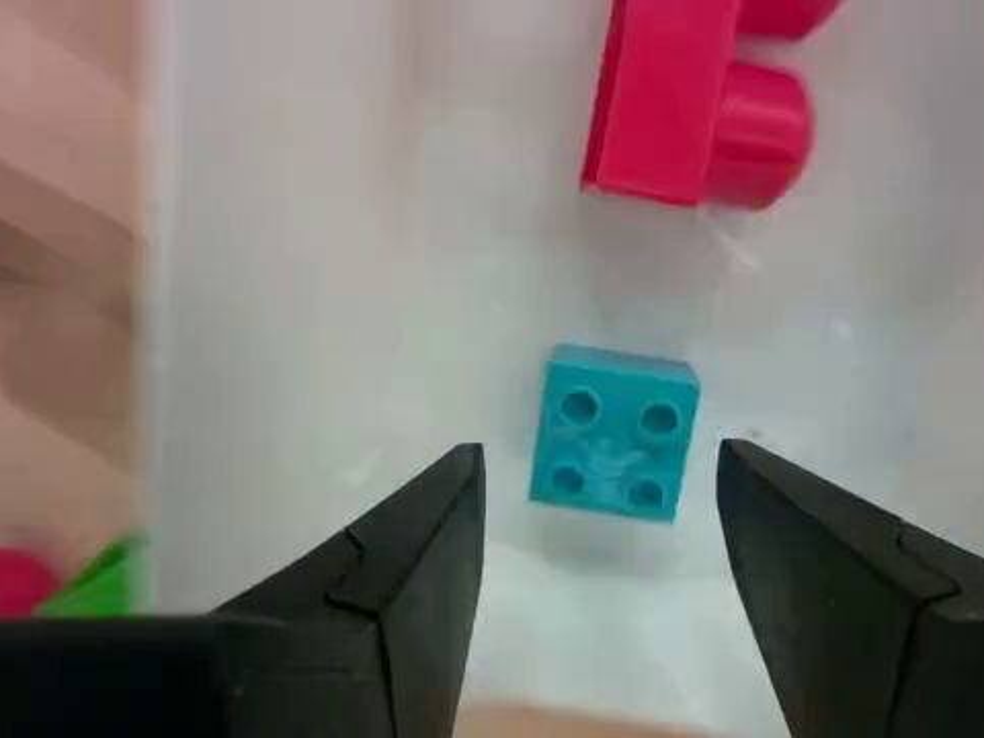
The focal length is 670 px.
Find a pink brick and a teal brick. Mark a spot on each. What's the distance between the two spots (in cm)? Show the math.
Pink brick: at (695, 103), depth ≈ 11.3 cm
Teal brick: at (613, 435), depth ≈ 14.4 cm
Gap across the image ≈ 6.0 cm
Depth gap = 14.4 - 11.3 = 3.1 cm
Straight-line distance = √(gap across the image² + depth gap²) = √(6.0² + 3.1²) = 6.8 cm
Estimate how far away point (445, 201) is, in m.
0.15
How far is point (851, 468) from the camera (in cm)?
16.2
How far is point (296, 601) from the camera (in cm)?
6.0
